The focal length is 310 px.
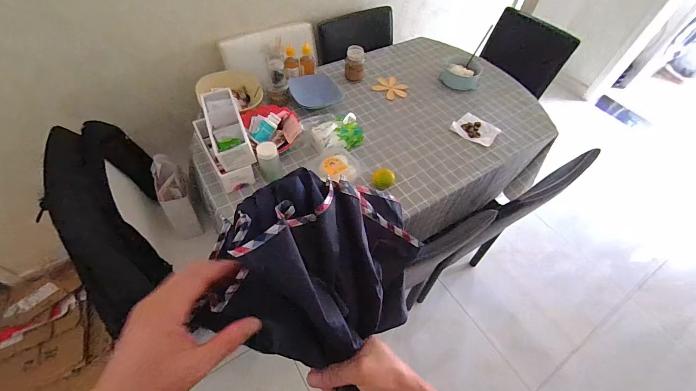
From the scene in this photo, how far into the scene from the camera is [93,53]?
109.9cm

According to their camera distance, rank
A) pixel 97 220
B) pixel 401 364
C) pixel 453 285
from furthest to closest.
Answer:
1. pixel 453 285
2. pixel 97 220
3. pixel 401 364

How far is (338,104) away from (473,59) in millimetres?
687

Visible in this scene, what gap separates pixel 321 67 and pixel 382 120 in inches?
16.90

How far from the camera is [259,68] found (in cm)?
120.9

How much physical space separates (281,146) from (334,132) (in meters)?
0.183

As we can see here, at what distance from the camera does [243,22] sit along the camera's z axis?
1.245 m

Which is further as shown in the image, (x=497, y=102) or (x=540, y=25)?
(x=540, y=25)

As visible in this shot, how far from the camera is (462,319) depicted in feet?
5.337

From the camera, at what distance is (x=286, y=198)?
13.01 inches

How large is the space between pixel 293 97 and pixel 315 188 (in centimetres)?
91.6

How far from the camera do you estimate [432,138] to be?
3.858ft

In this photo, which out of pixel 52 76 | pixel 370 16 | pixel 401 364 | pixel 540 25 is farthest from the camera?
pixel 540 25

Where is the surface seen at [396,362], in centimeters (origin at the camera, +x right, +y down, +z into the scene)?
(5.6, 19.3, 36.1)

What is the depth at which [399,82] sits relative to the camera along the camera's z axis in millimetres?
1374

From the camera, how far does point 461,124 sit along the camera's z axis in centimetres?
121.9

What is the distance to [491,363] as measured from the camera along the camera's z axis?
145.3cm

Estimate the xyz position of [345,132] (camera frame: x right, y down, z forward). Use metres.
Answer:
(-0.009, -0.209, 1.042)

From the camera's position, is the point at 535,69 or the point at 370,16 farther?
the point at 535,69

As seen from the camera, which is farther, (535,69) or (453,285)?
(453,285)

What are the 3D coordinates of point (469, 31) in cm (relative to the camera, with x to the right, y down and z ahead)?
(66.7, -90.7, 172.0)

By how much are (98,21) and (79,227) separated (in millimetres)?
702
